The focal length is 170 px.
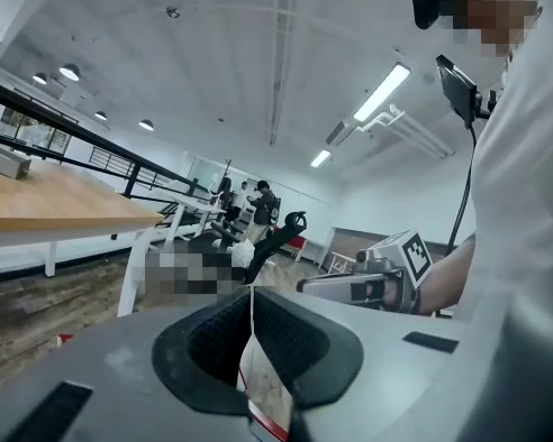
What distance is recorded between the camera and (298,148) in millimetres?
5225

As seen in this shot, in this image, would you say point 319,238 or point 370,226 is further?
point 319,238

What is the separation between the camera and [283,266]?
4.022 m

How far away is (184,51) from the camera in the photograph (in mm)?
2151

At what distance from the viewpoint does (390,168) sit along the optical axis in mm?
3632

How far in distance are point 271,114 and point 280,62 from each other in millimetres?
1709

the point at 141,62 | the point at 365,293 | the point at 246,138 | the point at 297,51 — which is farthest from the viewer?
the point at 246,138

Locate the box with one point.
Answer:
(268,412)

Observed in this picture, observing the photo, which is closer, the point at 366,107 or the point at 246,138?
the point at 366,107

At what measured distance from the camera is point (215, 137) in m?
5.084

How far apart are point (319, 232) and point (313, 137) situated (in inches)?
120.69

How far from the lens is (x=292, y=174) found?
5.595 m

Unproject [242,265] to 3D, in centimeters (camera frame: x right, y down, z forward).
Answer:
(-24.7, 33.2, 123.1)

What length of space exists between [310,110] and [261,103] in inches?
48.78

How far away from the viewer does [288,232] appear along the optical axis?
1384mm

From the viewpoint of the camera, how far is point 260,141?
5.358 m

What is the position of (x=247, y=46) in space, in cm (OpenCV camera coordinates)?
(-36.9, -294.6, 200.4)

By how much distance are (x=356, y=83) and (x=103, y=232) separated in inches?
135.66
